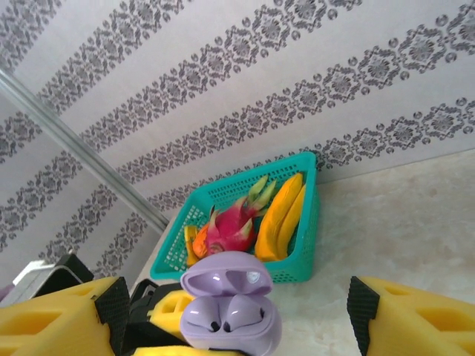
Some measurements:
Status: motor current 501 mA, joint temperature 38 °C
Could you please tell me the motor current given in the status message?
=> 501 mA
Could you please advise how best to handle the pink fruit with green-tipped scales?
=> Grip gently around its body, avoiding the scales
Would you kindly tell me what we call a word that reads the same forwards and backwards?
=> A palindrome
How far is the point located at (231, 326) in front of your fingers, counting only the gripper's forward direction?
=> Moving straight along its axis, the tool tip reaches the level of the point located at (231, 326) after 2.1 centimeters.
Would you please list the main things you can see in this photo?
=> Teal basket, dragon fruit, yellow and orange produce, purple rounded object, yellow gripper fingers, patterned wall
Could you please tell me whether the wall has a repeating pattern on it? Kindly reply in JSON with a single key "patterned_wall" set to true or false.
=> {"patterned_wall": true}
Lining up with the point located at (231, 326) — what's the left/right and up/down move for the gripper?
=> Aligning the claw with the point located at (231, 326) in the end effector's frame takes 0.3 centimeters left and 4.4 centimeters down.
